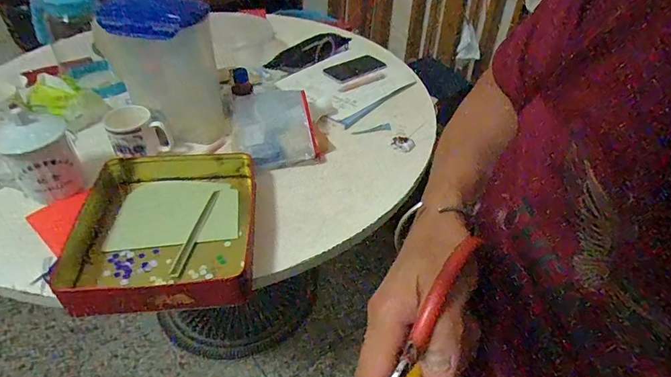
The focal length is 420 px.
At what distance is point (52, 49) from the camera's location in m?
1.134

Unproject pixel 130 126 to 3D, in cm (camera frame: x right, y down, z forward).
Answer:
(-34.6, -10.6, 70.5)

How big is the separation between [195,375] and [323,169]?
2.623 feet

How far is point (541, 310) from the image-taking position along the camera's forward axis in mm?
275

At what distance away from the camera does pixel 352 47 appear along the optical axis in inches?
43.05

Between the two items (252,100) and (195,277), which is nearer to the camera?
(195,277)

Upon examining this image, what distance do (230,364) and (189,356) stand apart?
125 mm

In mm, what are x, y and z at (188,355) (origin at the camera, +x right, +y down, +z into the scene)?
(-431, 490, 1222)

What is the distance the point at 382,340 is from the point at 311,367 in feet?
3.451

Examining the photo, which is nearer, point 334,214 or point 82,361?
point 334,214

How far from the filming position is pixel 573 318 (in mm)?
269

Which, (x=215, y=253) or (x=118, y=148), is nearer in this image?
(x=215, y=253)

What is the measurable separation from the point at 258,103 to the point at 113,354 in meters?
0.901

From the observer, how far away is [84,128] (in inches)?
32.78

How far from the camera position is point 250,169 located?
72.3 centimetres

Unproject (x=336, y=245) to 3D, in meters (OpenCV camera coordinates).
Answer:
(0.002, 0.088, 0.643)

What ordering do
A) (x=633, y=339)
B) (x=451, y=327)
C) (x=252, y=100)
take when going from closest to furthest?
(x=451, y=327) → (x=633, y=339) → (x=252, y=100)

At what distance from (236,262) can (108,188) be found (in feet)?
0.850

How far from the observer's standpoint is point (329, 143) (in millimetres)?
811

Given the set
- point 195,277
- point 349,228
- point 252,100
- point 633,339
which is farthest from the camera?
point 252,100

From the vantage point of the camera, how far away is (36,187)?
25.54 inches

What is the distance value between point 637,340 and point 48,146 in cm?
74.5

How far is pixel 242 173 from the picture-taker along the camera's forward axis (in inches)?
28.68
